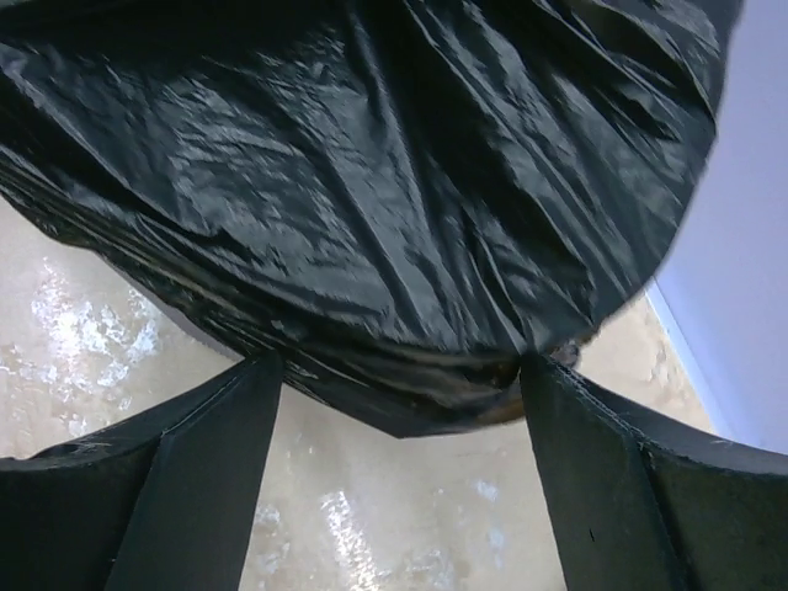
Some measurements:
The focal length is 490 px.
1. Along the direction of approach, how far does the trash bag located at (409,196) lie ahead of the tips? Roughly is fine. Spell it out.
Three centimetres.
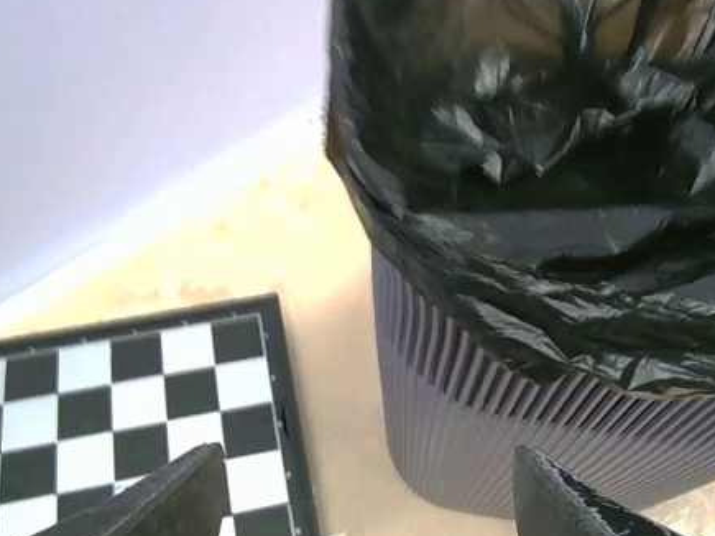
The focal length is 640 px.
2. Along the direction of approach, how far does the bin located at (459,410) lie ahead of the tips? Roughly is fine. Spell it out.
Eight centimetres.
